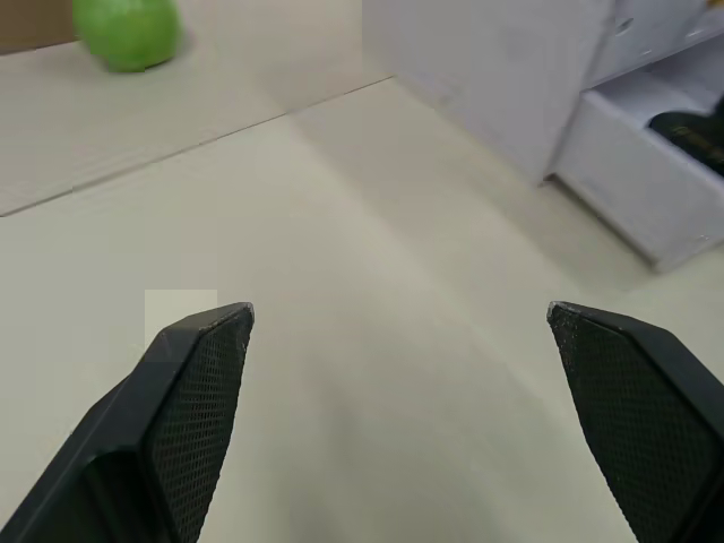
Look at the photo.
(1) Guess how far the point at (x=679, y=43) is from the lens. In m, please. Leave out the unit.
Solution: 0.226
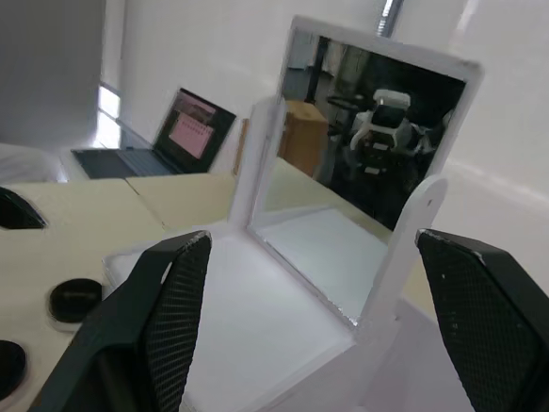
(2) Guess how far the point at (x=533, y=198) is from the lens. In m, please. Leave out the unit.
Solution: 0.641
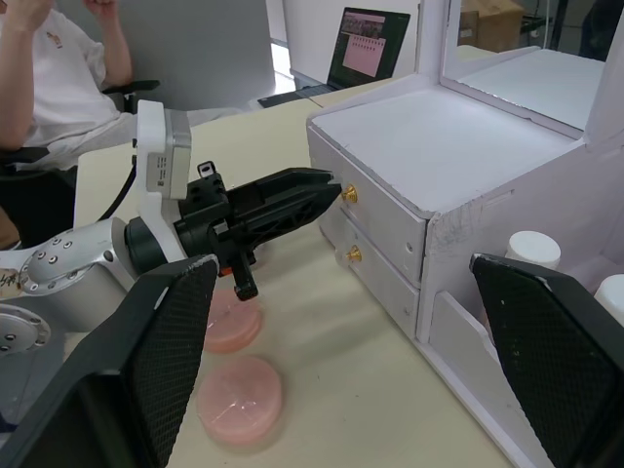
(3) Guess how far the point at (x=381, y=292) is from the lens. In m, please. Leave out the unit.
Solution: 0.288
